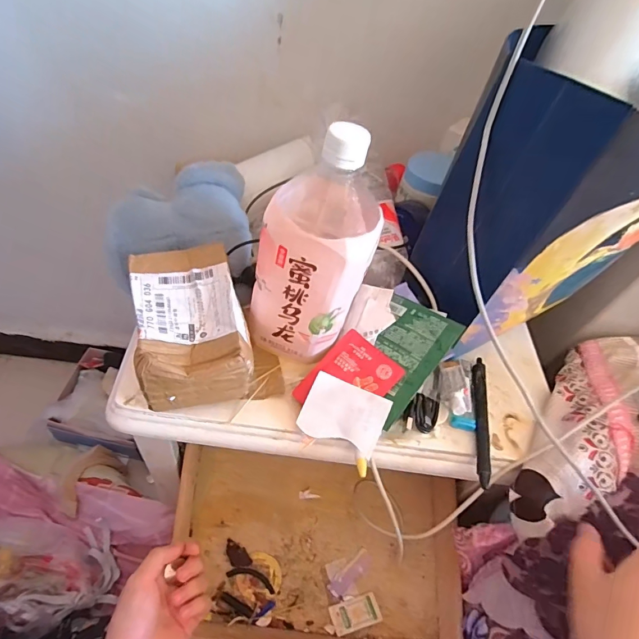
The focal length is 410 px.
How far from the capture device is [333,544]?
1.653 feet

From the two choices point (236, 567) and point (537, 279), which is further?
point (236, 567)

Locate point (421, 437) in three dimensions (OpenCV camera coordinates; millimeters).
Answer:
(93, 113, 384)

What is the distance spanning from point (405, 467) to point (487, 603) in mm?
168

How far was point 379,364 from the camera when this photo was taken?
38.6 centimetres

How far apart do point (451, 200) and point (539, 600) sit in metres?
0.363

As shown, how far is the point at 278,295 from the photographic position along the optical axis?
1.154 ft

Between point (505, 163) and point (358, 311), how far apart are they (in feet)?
0.534

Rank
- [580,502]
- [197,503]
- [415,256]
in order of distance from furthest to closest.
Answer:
[197,503] > [415,256] > [580,502]

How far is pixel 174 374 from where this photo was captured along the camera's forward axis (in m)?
0.312

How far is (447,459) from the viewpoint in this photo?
0.383m

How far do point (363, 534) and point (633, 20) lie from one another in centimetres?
54.8

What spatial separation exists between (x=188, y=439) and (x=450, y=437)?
250 millimetres

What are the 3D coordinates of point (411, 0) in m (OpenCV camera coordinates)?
(0.087, -0.320, 0.485)

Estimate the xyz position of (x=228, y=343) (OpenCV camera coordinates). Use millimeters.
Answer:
(-76, 22, 326)

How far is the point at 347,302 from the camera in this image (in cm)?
35.8

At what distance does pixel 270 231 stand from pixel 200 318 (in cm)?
9.8

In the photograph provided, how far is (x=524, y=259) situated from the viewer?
1.210 feet

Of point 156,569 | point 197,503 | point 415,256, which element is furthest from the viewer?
point 197,503

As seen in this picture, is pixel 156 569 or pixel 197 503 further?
pixel 197 503

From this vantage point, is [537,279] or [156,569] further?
[537,279]

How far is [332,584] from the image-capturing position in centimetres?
48.0

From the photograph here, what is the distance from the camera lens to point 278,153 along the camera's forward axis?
52.3cm
